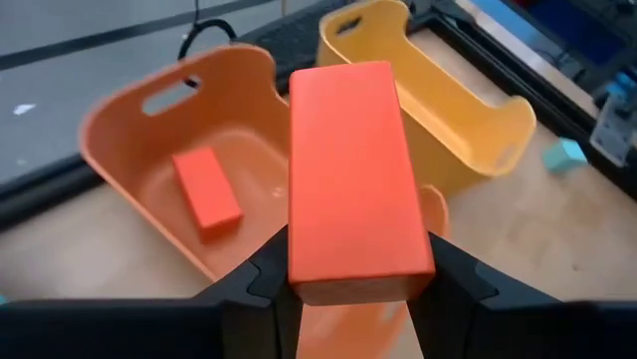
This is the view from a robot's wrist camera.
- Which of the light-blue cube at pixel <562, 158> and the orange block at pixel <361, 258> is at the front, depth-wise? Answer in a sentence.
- In the comparison between the light-blue cube at pixel <562, 158> and the orange block at pixel <361, 258>, the closer to the camera is the orange block.
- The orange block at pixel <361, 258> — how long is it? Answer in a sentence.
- The true length of the orange block at pixel <361, 258>, not its pixel size, is 66 mm.
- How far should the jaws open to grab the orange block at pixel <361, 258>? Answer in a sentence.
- The estimated width of the orange block at pixel <361, 258> is 30 mm.
